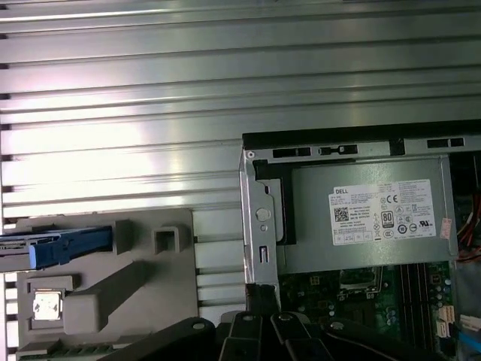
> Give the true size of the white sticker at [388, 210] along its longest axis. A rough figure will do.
Roughly 8cm.
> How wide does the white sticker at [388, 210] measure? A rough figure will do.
Roughly 4cm.
